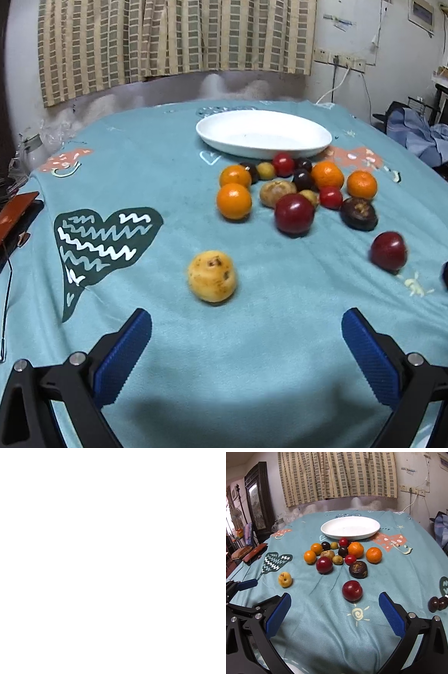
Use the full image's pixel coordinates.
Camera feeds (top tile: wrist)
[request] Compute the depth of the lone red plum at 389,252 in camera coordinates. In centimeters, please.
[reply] approximately 18.9 centimeters
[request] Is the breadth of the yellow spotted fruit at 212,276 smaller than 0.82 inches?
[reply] no
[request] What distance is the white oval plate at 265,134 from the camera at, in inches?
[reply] approximately 17.7 inches
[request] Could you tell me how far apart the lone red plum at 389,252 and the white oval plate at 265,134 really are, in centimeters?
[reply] approximately 36.2 centimeters
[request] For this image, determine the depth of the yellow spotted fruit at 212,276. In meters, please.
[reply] approximately 0.164 meters
